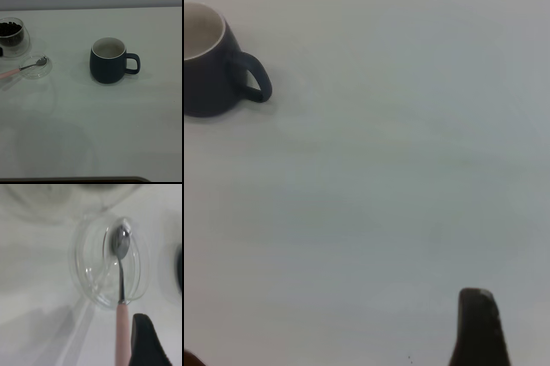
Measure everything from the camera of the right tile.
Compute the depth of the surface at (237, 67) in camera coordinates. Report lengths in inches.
About 20.6 in.
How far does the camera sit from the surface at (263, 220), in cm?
Close to 50.9 cm.
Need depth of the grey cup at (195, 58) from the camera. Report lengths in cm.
48.4 cm or so.
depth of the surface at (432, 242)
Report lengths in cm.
49.6 cm, roughly.
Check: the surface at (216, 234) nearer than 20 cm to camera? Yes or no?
No
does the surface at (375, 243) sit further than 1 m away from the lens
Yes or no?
No
